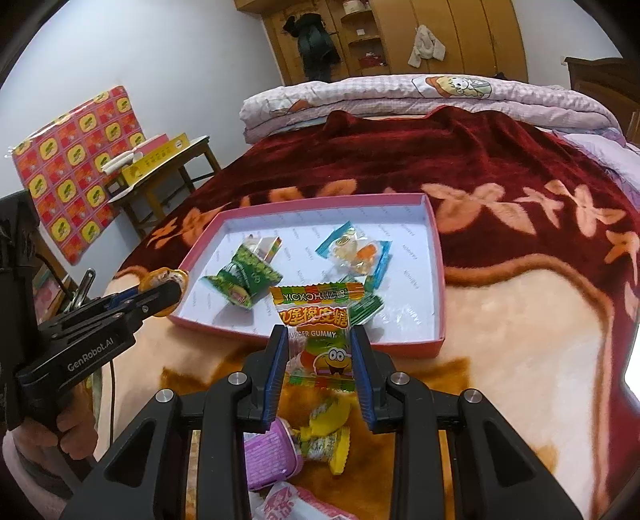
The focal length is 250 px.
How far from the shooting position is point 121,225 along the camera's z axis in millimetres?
1075

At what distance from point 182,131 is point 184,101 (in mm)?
277

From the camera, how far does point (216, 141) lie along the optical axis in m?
1.789

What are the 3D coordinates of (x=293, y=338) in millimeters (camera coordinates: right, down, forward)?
(-14, 35, 120)

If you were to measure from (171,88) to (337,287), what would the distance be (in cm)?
211.1

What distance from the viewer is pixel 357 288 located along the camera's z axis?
116mm

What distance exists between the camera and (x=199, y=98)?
1.502 meters

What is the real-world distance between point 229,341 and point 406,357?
161 millimetres

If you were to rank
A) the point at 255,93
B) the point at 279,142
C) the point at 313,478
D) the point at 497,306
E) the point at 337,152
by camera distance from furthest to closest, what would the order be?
the point at 255,93, the point at 279,142, the point at 337,152, the point at 497,306, the point at 313,478

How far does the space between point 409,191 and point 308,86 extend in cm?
87.6

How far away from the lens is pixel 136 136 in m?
1.080

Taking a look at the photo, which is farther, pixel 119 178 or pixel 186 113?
pixel 186 113

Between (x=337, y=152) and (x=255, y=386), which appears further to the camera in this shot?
(x=337, y=152)

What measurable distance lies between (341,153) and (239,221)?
29.5cm

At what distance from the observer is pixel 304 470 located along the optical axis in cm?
12.9

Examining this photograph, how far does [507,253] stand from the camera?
20.1 cm

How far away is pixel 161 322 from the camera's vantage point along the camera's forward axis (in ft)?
0.856

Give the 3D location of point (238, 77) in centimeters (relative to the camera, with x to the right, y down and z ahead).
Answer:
(-86.1, -200.1, 189.2)

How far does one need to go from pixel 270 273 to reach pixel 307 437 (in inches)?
6.40

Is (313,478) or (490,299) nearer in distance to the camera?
(313,478)

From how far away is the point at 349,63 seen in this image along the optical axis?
224.7 centimetres

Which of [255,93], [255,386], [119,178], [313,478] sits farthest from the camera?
[255,93]

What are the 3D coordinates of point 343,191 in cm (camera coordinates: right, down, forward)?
(3.4, -11.5, 34.8)
